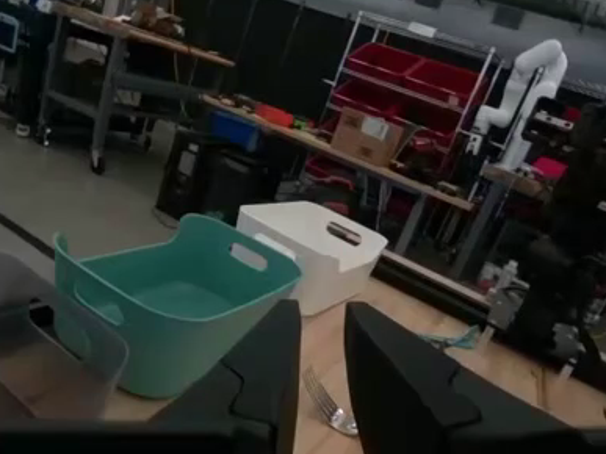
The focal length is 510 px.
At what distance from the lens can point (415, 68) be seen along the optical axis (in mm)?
4229

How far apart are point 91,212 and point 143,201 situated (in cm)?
49.6

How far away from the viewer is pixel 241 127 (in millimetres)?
3532

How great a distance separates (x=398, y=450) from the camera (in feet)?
0.24

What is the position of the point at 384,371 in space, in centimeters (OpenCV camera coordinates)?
(1.2, 2.2, 7.8)

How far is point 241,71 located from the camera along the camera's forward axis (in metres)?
4.55

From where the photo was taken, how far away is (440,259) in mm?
4207

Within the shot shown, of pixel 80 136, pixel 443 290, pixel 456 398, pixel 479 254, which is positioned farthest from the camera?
pixel 80 136

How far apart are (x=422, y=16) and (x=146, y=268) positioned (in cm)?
492.1

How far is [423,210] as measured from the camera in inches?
117.41

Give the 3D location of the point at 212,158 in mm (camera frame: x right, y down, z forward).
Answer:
(-561, -418, 3113)

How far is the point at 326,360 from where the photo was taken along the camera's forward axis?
1.633 ft

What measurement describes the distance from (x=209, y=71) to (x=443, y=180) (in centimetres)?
229.5

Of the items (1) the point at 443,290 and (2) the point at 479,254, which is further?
(2) the point at 479,254

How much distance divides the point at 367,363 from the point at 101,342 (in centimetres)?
23.2

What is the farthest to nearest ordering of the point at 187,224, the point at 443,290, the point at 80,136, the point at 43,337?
the point at 80,136, the point at 443,290, the point at 187,224, the point at 43,337

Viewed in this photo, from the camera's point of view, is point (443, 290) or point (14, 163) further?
point (14, 163)

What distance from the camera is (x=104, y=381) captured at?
27.4 centimetres

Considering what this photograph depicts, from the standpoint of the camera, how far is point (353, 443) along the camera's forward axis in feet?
1.28

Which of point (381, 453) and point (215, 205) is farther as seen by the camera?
point (215, 205)

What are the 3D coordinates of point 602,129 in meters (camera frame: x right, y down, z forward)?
(0.310, -0.102, 0.538)

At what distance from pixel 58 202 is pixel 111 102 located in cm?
103.4

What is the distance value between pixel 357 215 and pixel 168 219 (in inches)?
46.83
